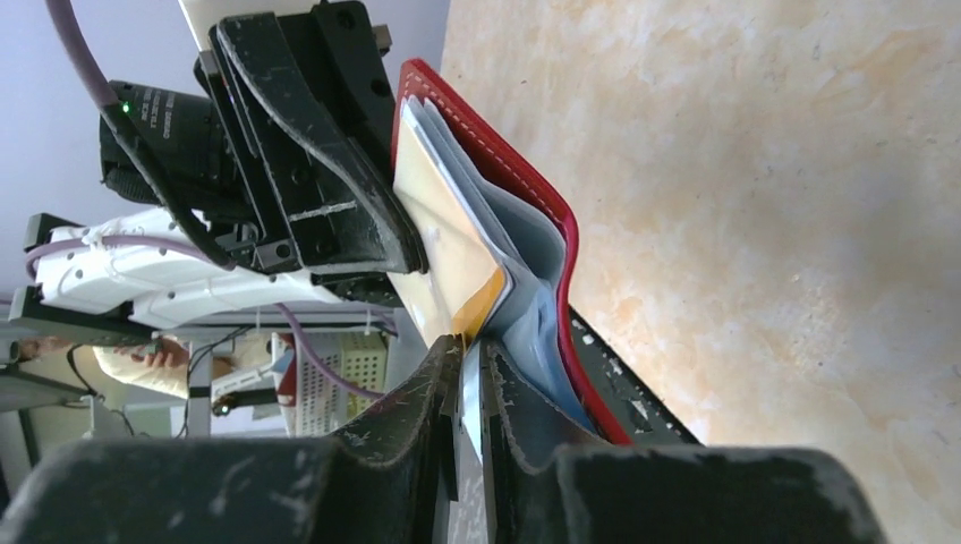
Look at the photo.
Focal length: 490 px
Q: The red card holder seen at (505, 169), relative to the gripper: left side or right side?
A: right
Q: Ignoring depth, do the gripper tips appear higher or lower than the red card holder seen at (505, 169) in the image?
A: lower
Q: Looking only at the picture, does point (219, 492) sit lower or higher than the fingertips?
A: lower
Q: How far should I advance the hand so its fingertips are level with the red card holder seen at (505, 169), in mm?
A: roughly 20 millimeters
